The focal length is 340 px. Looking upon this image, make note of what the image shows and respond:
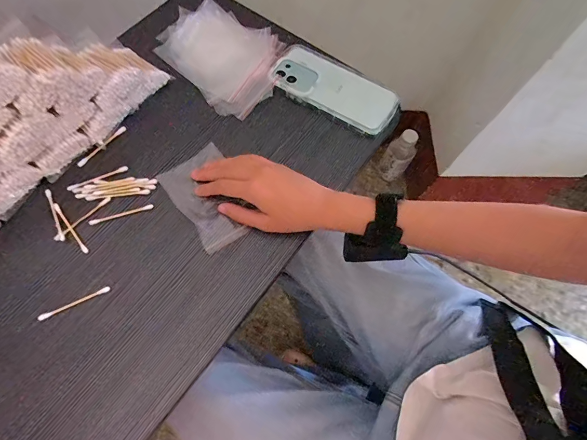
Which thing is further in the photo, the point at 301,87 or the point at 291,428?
the point at 301,87

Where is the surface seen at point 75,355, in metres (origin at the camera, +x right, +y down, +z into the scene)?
(-0.225, 0.140, 0.344)

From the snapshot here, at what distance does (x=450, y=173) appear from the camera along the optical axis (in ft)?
2.584

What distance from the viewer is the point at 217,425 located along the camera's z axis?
1.282 feet

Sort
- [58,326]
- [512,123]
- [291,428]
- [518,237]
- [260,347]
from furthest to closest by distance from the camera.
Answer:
1. [260,347]
2. [512,123]
3. [291,428]
4. [58,326]
5. [518,237]

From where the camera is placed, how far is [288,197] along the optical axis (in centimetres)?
34.5

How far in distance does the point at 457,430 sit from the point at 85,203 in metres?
0.448

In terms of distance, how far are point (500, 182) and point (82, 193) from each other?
0.841m

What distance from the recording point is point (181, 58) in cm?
43.3

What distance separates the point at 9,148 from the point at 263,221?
26.1cm

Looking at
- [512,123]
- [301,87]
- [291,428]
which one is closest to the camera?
[291,428]

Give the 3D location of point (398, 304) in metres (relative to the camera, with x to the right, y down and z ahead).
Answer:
(0.140, 0.113, 0.450)

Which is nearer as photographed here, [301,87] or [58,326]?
[58,326]

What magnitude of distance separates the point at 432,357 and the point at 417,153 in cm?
54.2

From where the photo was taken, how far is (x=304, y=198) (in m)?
0.343

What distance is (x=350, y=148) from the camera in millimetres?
427

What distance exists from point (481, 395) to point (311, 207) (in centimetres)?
25.1

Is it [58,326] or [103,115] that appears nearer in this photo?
[58,326]

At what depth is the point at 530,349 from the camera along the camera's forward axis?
0.363m

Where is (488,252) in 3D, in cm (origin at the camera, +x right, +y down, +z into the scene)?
(18.6, 3.1, 32.2)

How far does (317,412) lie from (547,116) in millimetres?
618

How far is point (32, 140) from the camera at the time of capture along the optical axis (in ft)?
1.128

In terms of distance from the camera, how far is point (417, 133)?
2.614ft
